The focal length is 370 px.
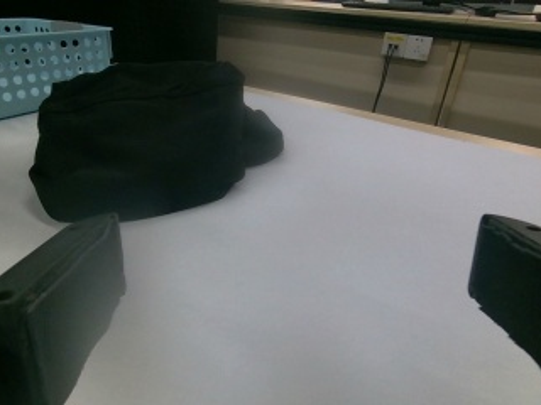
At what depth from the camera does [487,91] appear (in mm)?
1317

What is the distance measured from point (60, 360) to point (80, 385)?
101 mm

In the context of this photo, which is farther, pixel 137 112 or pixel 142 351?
pixel 137 112

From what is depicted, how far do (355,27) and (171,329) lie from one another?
1.48 m

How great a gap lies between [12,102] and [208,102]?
258mm

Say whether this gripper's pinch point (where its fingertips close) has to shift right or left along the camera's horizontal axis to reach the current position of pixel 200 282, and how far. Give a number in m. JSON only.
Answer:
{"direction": "left", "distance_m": 0.044}

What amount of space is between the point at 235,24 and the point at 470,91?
1009mm

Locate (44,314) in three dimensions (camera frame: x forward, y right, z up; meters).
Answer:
(0.059, -0.037, -0.019)

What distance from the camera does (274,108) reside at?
0.48 meters

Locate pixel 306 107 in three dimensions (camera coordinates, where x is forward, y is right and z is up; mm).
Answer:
(490, 48, 127)

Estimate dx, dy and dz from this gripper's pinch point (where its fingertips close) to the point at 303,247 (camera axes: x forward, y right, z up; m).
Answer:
(0.119, 0.015, -0.020)

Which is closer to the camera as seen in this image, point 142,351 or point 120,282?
point 120,282

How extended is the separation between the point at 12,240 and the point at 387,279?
22.6cm

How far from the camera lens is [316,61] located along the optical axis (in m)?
1.54

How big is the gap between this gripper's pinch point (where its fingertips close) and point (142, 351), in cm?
9.8

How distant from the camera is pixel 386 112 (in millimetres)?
1495

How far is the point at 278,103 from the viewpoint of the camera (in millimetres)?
499

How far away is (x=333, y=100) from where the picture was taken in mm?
1576

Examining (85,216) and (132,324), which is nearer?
(132,324)

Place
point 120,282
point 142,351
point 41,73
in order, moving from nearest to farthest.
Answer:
point 120,282
point 142,351
point 41,73

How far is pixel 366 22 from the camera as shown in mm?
1383

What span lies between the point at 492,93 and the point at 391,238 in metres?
1.34

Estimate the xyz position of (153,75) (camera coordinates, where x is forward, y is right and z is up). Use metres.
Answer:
(0.291, -0.094, 0.102)

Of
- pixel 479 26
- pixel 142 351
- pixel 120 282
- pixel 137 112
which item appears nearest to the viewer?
pixel 120 282

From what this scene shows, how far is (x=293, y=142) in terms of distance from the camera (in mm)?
382

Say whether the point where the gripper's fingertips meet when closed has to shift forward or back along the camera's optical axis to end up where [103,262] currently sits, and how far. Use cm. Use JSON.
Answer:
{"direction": "back", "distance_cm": 3.1}

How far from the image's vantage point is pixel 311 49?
1528mm
